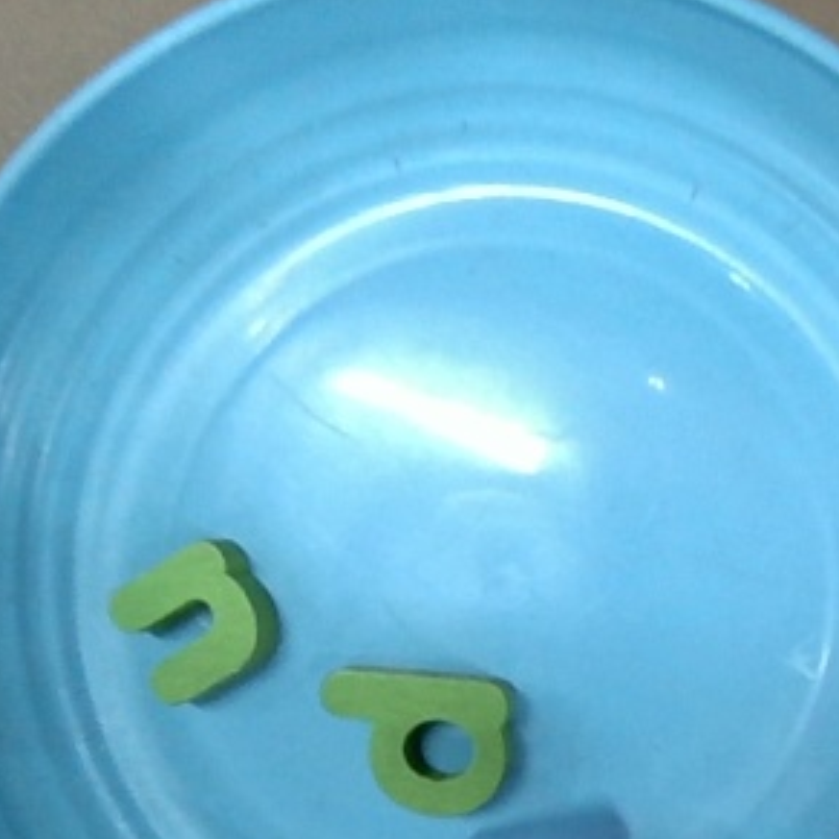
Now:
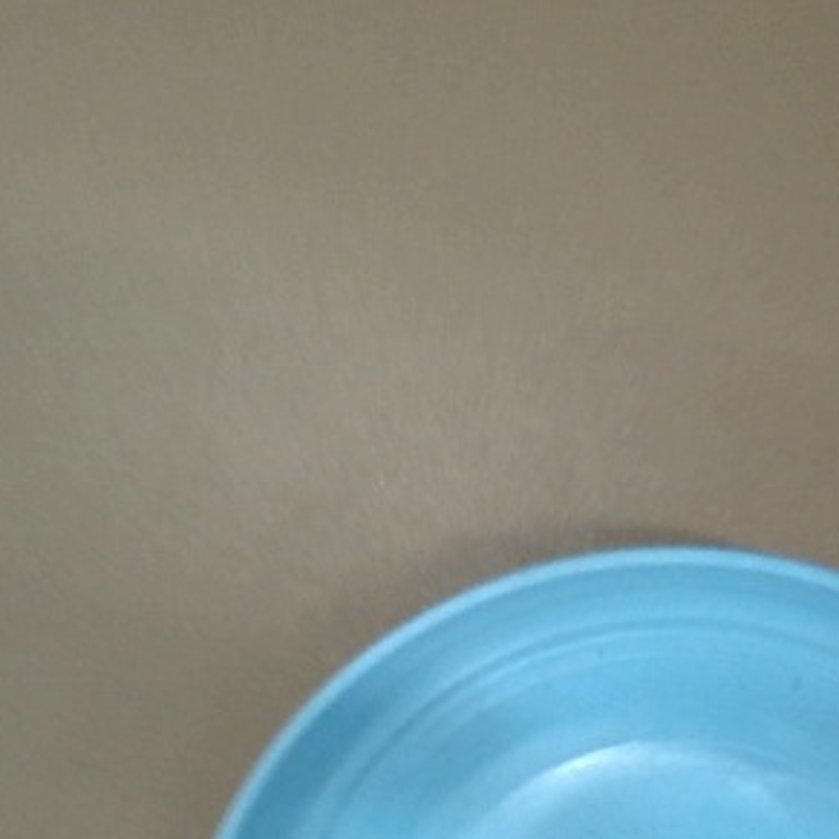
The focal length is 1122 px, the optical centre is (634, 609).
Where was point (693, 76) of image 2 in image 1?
out of view
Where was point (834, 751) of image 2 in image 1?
[729, 278]
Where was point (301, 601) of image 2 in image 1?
[117, 27]
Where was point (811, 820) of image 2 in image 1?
[690, 364]
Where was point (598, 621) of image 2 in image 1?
[469, 65]
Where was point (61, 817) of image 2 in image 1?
out of view
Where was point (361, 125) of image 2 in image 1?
out of view
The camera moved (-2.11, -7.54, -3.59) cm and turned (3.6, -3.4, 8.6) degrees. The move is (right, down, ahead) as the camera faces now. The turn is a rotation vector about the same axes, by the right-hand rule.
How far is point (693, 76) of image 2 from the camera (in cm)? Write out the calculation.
Same point in image 1: out of view, so can't triangulate
Estimated depth ≈ 23.7 cm
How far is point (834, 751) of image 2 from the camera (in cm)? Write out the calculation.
Same point in image 1: (729, 278)
Lens distortion: small
Without the rotation = (729, 278) rotated by (-3.6, 3.4, -8.6) degrees = (749, 336)
Disparity in y = 336 - 751 = -415 px
Pixels from centre = 336 - 609 = -273 px
Depth = (focal length · move down - pixels from centre · move ahead) / disparity = (1122 · (-7.54) - (-273) · (-3.59)) / (-415) = (-8459.88 - 980.07) / (-415) = -9439.95 / (-415) = 22.7 cm
